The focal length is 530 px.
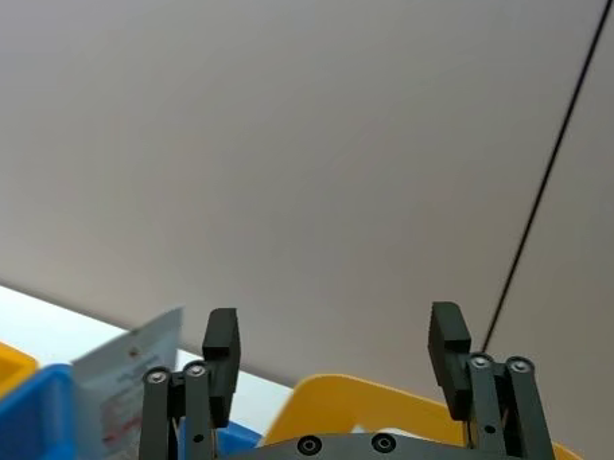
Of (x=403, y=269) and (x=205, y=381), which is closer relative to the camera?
(x=205, y=381)

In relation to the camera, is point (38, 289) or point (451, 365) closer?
point (451, 365)

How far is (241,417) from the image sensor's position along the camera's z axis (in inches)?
18.88

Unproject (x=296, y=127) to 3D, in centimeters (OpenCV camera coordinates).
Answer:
(-0.8, -8.1, 42.5)

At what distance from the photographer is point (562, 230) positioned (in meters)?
0.387

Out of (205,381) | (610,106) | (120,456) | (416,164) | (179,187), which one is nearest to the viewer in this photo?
(205,381)

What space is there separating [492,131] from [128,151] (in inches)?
12.13

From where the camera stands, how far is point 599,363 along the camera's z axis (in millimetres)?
411

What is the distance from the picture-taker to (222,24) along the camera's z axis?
0.417m

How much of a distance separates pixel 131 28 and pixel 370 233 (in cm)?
25.7

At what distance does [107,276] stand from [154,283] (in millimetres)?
54

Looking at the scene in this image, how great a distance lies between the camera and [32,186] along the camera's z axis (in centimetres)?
52.8

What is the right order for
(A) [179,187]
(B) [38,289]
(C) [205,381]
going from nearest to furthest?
(C) [205,381], (A) [179,187], (B) [38,289]

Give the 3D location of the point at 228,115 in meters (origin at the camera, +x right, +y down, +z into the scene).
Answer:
(-0.064, -0.093, 0.439)

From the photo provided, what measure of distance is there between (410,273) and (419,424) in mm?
141

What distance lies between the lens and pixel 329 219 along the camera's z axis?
1.455 ft

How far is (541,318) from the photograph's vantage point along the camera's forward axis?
0.416 m

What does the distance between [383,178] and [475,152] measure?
0.072 m

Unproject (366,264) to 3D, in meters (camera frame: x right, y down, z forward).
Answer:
(0.051, 0.029, 0.447)

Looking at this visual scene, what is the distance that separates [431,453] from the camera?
110 mm

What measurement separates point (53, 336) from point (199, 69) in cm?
29.5

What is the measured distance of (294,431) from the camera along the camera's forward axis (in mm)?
311

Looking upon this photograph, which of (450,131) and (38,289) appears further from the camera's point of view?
(38,289)
